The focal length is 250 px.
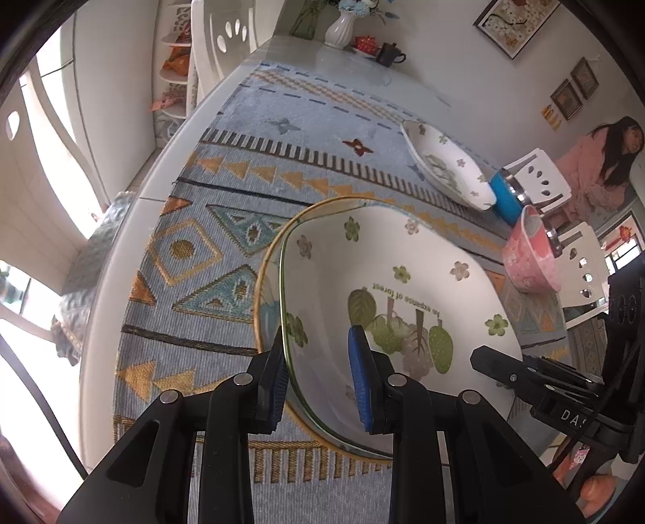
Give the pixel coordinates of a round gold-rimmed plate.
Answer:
(266, 258)

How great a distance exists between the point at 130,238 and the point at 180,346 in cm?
9.3

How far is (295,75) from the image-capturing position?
360mm

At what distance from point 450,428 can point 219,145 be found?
0.278m

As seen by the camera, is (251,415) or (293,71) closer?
(251,415)

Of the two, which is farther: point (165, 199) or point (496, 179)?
point (496, 179)

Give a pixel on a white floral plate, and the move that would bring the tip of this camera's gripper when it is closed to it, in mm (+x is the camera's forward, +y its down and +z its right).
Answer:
[403, 298], offset (53, -12, 65)

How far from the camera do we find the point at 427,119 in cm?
48.4

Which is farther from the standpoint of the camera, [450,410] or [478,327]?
[478,327]

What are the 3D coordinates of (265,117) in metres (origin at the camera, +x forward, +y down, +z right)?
(0.262, -0.188, -0.068)

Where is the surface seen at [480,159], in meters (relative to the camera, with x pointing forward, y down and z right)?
(0.511, -0.291, 0.428)

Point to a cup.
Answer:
[387,53]

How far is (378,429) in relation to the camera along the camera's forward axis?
0.064 m

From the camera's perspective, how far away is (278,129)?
258mm

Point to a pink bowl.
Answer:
(532, 258)

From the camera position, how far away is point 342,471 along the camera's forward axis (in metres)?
0.126

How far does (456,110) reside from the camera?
752 mm

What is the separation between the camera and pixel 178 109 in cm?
75.0

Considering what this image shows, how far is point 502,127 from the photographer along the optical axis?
0.900m

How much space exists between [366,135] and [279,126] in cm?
13.2

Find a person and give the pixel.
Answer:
(601, 169)

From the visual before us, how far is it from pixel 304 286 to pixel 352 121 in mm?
304
